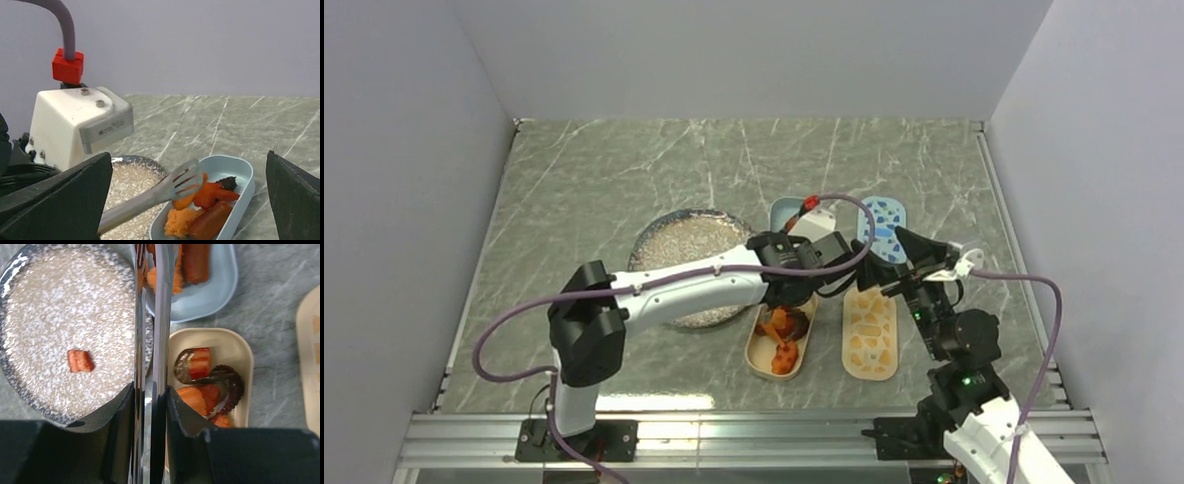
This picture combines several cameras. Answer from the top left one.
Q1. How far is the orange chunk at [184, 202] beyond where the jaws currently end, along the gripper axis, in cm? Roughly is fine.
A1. 7

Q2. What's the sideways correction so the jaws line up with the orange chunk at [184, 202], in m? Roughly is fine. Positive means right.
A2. -0.01

